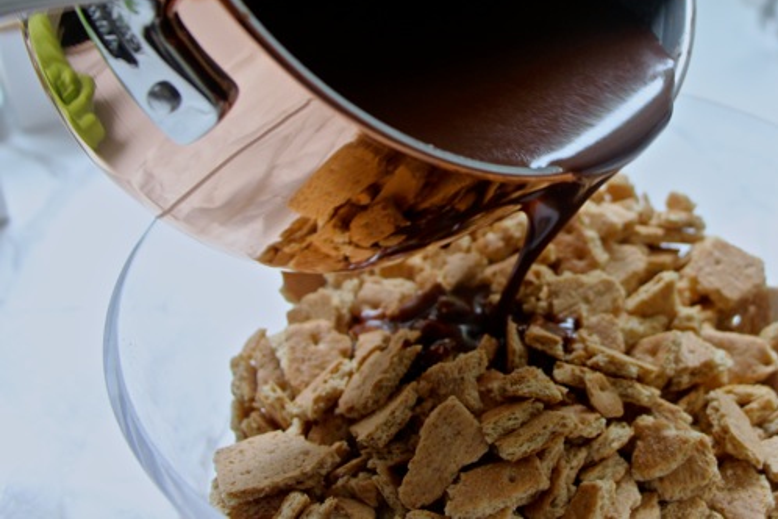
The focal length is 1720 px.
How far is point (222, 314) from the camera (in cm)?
55.4
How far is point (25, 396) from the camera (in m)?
0.544
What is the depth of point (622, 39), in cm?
50.0
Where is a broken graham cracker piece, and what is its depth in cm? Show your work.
Pixel: (271, 466)
Endpoints: (217, 476), (336, 454)
Apparent size = √((336 − 217)² + (476 − 454)²) = 121 px
Actual size ≈ 3.4 cm
Depth = focal length × actual size ÷ apparent size = 1720 × 3.4 ÷ 121 = 48.3 cm
